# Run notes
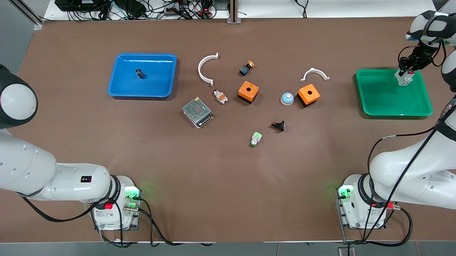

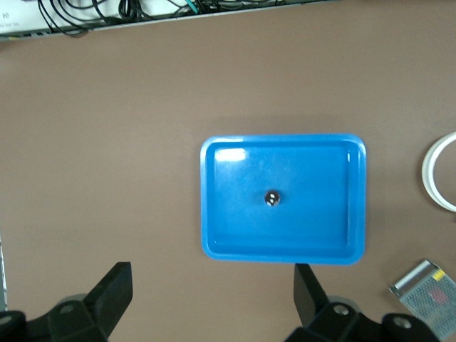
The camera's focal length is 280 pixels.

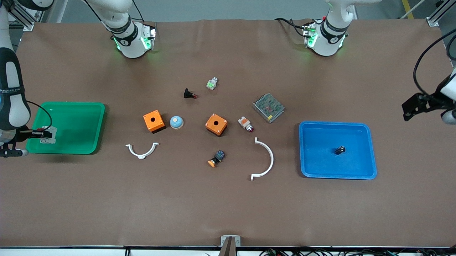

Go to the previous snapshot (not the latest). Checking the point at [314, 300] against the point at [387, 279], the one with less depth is the point at [314, 300].
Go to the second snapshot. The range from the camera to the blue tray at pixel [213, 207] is 61.3 cm.
